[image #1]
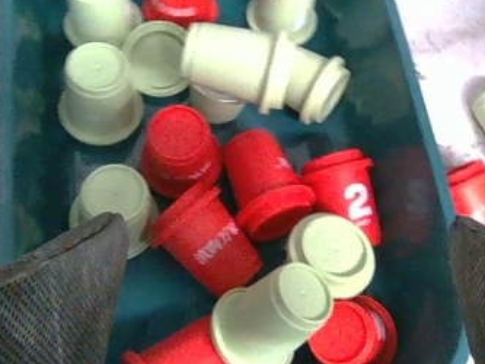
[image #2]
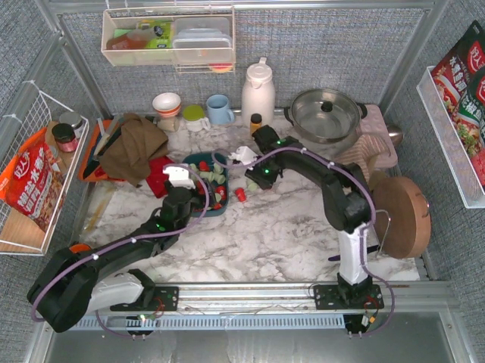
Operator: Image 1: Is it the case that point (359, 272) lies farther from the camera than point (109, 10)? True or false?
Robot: False.
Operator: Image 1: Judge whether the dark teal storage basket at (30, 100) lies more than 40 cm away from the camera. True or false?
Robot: False.
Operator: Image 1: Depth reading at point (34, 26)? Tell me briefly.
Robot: Roughly 24.7 cm from the viewpoint.
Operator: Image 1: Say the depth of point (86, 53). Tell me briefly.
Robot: Estimated at 23.8 cm.
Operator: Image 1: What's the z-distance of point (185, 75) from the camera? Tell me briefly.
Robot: 23.1 cm.
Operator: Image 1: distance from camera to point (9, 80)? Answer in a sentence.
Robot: It's about 20.6 cm away.
